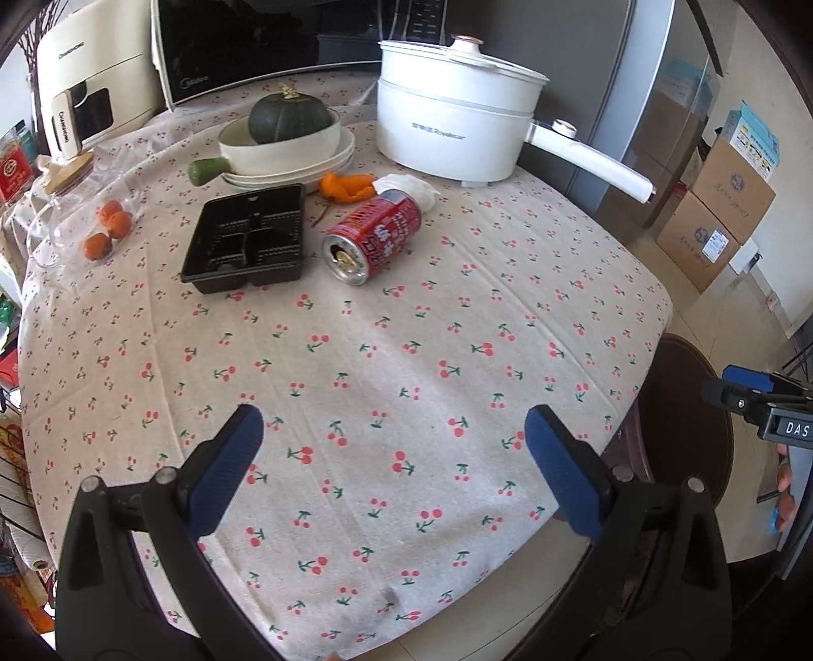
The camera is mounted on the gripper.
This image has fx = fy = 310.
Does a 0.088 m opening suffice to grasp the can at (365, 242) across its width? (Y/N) Y
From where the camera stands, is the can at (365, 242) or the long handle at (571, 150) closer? can
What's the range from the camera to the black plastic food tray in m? 0.258
